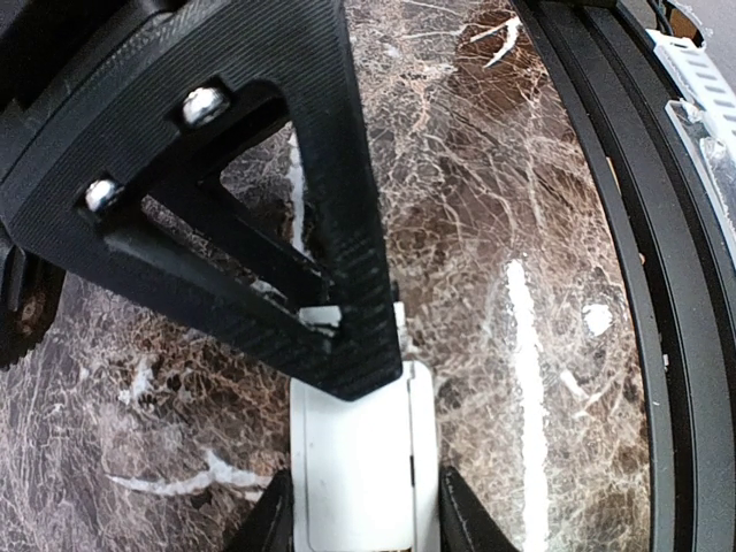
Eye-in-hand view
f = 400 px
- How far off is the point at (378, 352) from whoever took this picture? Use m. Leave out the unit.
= 0.075
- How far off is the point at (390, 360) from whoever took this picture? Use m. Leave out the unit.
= 0.077
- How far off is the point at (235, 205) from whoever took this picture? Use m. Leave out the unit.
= 0.103
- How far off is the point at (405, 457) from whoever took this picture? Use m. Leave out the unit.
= 0.092
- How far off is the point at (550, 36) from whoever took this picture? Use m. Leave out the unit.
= 0.166
